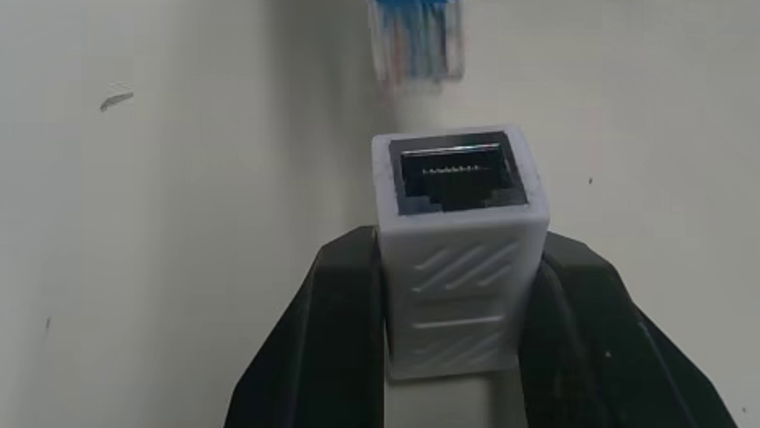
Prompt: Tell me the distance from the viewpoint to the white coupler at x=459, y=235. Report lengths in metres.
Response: 0.076 metres

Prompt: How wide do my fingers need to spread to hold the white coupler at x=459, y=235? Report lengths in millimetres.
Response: 20 millimetres

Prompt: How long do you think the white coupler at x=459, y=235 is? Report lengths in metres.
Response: 0.035 metres

